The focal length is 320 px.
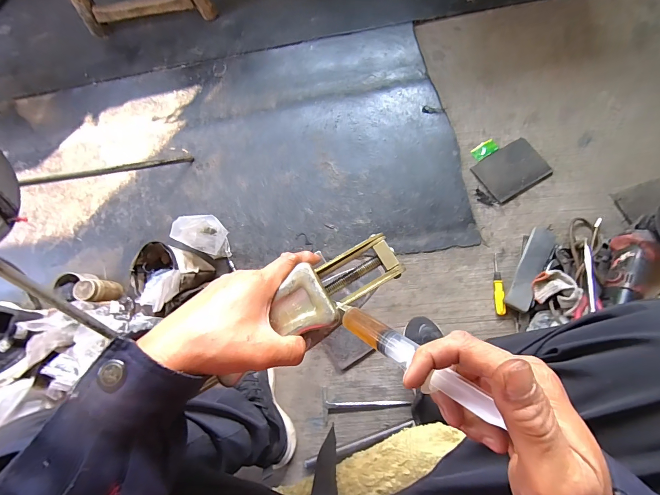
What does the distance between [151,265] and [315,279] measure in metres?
0.524

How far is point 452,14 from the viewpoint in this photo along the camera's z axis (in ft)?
2.593

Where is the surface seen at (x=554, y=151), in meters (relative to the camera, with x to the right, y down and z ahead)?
(0.511, -0.218, 0.723)

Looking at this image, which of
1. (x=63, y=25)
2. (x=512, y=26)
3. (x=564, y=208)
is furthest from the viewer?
(x=63, y=25)

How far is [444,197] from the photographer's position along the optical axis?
725 millimetres

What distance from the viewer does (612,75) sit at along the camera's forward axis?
0.737 metres

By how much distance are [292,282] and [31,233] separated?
32.82 inches

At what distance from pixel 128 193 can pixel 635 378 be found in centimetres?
92.0

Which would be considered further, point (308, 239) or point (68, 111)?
point (68, 111)

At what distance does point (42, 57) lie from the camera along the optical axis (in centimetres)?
85.2

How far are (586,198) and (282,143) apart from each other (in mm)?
702

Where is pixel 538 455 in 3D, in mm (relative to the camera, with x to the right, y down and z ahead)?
(98, 98, 150)

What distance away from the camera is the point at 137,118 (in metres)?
0.811

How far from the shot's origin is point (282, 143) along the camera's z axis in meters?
0.770

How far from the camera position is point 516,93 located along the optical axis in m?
0.756

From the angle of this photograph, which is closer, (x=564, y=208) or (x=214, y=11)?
(x=564, y=208)

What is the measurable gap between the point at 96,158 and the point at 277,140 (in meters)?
0.465

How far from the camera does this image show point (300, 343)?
276 millimetres

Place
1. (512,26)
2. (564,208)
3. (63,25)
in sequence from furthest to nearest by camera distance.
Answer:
(63,25), (512,26), (564,208)

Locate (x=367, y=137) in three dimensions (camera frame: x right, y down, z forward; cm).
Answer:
(8.9, -26.5, 76.6)

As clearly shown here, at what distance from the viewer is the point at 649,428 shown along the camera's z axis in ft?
0.754

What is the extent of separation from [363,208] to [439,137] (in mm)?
248
